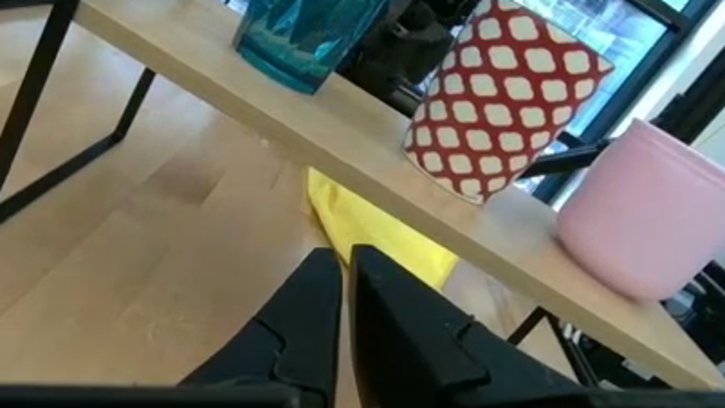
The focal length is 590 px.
1. in the picture how much farther away the surface at (689, 26) is than the surface at (502, 65)
1. 976 millimetres
2. 6070 millimetres
3. 1794 millimetres
4. 3300 millimetres
4. 3300 millimetres
2. I want the depth gap: how far behind the surface at (469, 58) is the surface at (33, 129)?
1. 109 millimetres
2. 77 millimetres
3. 156 millimetres
4. 54 millimetres
2. 77 millimetres
3. The surface at (713, 241) or the surface at (669, 78), which one's closer?
1. the surface at (713, 241)
2. the surface at (669, 78)
1. the surface at (713, 241)
4. Depth reading at the surface at (118, 60)?
1. 2366 millimetres
2. 640 millimetres
3. 1230 millimetres
4. 333 millimetres
2. 640 millimetres
5. How distant is the surface at (689, 26) from the surface at (33, 129)?
1. 2259 millimetres
2. 1274 millimetres
3. 4003 millimetres
3. 4003 millimetres
6. Please determine how far apart the surface at (118, 60) and the surface at (502, 65) are.
1. 722 millimetres
2. 1084 millimetres
3. 1628 millimetres
4. 480 millimetres
4. 480 millimetres
